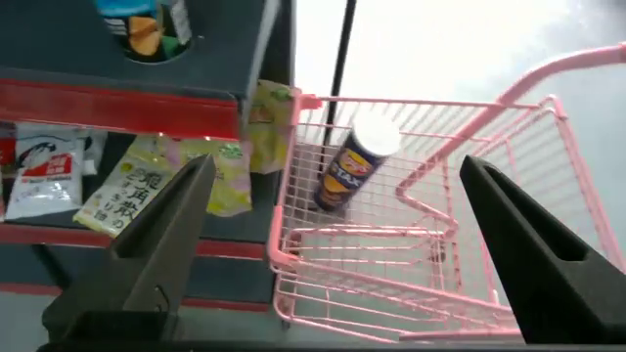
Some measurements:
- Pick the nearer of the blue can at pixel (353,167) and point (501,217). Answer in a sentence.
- In this photo, of the blue can at pixel (353,167) and point (501,217), the one closer to the camera is point (501,217).
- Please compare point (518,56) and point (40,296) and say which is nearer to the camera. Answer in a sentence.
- For point (518,56) versus point (40,296), closer to the camera is point (40,296).
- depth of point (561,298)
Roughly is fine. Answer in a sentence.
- Point (561,298) is at a depth of 7 cm.
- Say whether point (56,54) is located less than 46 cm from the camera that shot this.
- Yes
